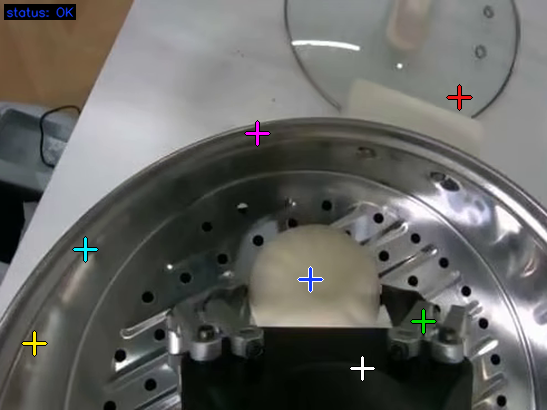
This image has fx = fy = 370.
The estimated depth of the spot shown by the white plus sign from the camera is 0.136 metres.
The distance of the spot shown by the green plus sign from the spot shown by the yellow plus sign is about 0.173 metres.
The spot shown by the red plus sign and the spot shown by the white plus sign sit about 0.383 metres from each other.
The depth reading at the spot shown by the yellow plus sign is 0.169 metres.
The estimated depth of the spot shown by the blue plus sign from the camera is 0.229 metres.
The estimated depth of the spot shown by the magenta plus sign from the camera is 0.174 metres.
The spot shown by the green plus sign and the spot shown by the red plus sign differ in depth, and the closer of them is the spot shown by the green plus sign.
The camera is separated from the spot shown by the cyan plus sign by 0.169 metres.
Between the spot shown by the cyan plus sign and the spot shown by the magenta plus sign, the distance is 0.092 metres.
